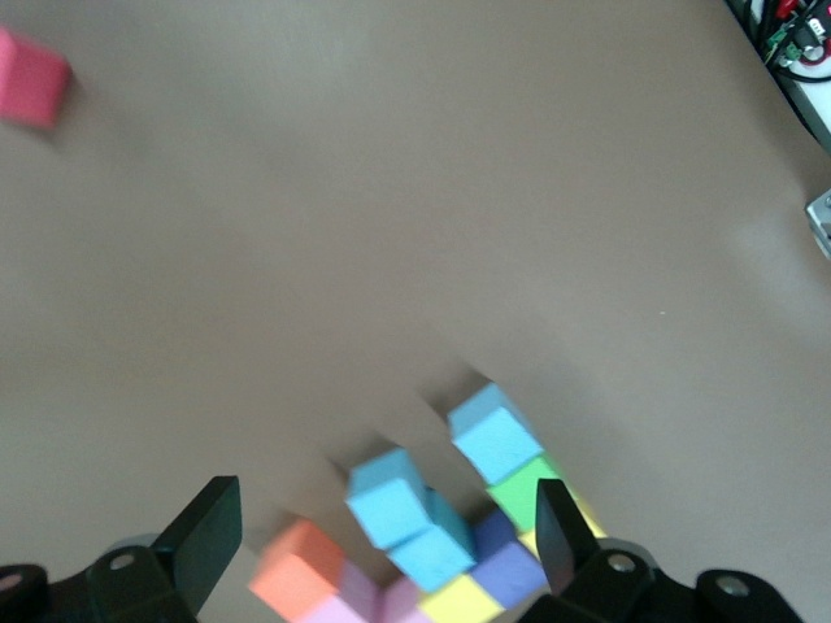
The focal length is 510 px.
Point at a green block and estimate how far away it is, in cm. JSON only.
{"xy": [514, 493], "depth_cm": 47.9}
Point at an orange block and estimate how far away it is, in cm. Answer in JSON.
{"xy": [301, 567], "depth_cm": 49.9}
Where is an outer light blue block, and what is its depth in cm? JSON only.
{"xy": [439, 554], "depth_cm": 50.0}
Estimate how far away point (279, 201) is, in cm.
47.0
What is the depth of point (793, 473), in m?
0.55
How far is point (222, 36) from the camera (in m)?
0.44
